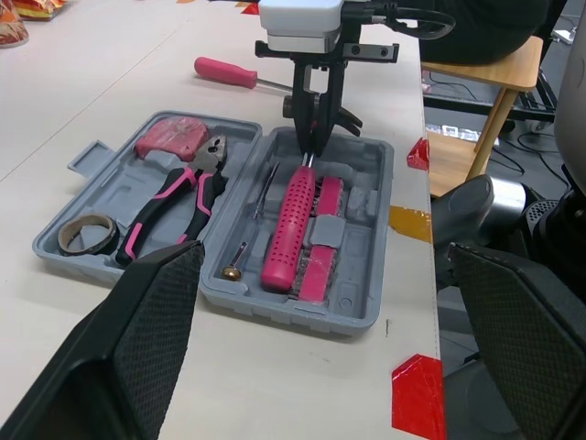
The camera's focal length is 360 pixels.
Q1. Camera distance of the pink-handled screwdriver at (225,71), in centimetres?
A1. 45.6

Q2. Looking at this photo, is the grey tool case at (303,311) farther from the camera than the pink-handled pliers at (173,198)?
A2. Nope

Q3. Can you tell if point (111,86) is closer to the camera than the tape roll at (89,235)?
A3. Nope

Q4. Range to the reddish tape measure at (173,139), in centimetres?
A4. 34.9

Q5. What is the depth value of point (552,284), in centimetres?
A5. 7.0

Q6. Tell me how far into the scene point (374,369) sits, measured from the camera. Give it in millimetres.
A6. 221

